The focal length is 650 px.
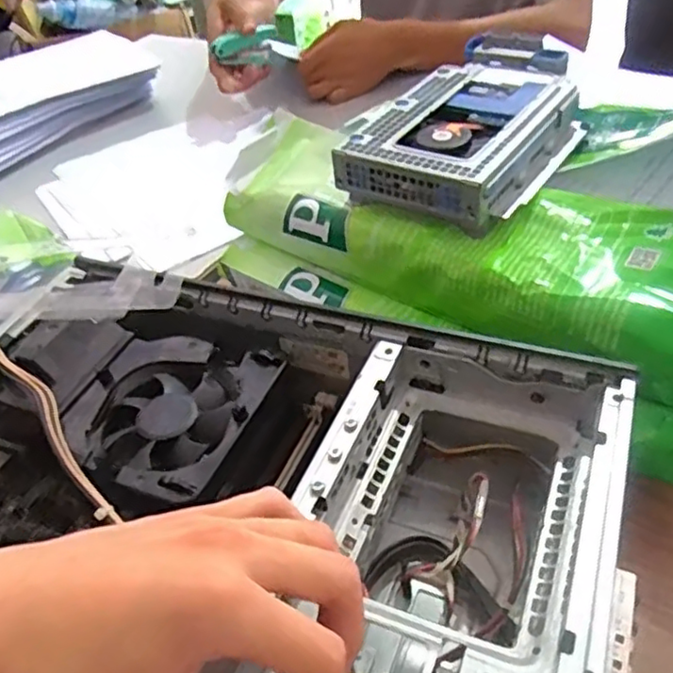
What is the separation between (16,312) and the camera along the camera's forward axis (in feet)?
1.361

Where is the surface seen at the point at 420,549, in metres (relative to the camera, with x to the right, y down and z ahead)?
(0.047, 0.119, 0.363)

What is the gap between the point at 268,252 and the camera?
0.523 meters

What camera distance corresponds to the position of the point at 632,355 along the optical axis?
35.3 cm

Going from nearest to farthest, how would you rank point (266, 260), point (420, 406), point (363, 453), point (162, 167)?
point (363, 453) < point (420, 406) < point (266, 260) < point (162, 167)

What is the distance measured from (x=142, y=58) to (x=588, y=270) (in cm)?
106.5

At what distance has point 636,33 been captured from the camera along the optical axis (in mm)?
1552

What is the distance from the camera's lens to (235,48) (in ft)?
2.730

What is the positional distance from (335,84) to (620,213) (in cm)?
58.7

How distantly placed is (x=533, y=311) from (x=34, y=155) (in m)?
0.694

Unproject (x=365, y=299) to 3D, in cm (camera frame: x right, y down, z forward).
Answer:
(2.1, -2.7, 47.1)

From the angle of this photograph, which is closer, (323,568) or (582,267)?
(323,568)

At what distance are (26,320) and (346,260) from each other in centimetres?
21.7

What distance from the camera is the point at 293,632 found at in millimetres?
205

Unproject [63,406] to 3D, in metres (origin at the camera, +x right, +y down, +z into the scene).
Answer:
(-0.161, 0.042, 0.386)

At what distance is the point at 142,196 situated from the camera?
32.82 inches

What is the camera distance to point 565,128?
1.568 ft

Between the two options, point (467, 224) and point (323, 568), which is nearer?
point (323, 568)

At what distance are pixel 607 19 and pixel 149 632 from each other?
168.8 cm

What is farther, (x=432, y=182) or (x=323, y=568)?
(x=432, y=182)

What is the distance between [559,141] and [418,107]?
10.5 cm

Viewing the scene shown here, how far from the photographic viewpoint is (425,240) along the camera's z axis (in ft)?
1.413

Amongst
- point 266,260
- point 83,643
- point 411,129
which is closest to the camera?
point 83,643
